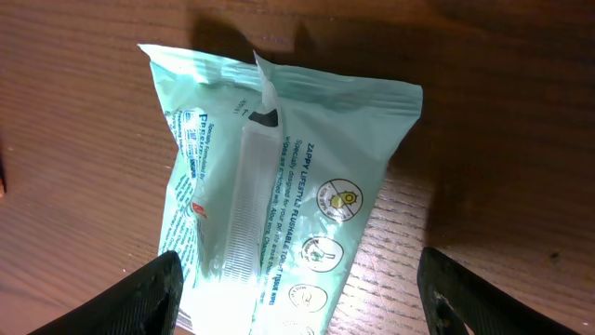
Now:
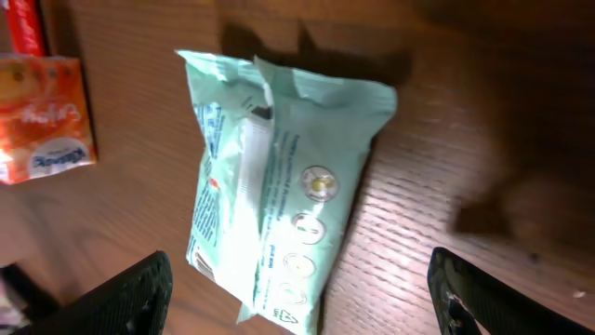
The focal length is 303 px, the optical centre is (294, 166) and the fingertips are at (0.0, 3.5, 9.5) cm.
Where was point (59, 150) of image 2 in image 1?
out of view
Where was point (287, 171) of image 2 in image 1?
[299, 188]
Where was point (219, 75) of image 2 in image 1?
[198, 76]
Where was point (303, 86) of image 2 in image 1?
[311, 86]
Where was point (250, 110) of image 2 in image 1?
[247, 116]
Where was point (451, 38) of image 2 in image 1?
[469, 34]
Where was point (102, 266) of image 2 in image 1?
[9, 329]
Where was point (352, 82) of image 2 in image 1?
[373, 81]
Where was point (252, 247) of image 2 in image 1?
[251, 283]
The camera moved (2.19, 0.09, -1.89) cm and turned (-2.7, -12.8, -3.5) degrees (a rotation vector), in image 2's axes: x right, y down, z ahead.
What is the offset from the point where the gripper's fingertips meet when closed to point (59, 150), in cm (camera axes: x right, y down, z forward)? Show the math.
Match in image 1: out of view, so can't triangulate
Depth by eye: about 19.5 cm
Right of the camera: about -15.3 cm
Down from the camera: about -1.0 cm
From the fingertips = (right, down, depth) - fingertips = (-15.3, -1.0, 19.5) - (0.0, 3.5, 9.5) = (-15.3, -4.5, 10.0) cm
Would the fingertips close on that exact spot? no
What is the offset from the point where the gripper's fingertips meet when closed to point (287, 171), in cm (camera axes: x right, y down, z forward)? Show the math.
Match in image 1: (299, 188)
Lens distortion: small
Corrected for the turn = (299, 188) rotated by (2.7, 12.8, 3.5) degrees = (367, 176)
Shift in x = 367 - 287 = 80 px
Pixels from centre = 367 - 294 = 73 px
Depth = (focal length * move right - pixels from centre * move ahead) / shift = (303 * 2.19 - 73 * (-1.89)) / 80 = (663.57 - (-137.97)) / 80 = 801.54 / 80 = 10.0 cm
Right of the camera = (x - centre x) * depth / focal length = (287 - 294) * 10.0 / 303 = -0.2 cm
Down from the camera = (y - centre y) * depth / focal length = (171 - 166) * 10.0 / 303 = 0.2 cm
From the fingertips = (right, down, depth) - fingertips = (-0.2, 0.2, 10.0) - (0.0, 3.5, 9.5) = (-0.2, -3.3, 0.5) cm
Would the fingertips close on that exact spot? no
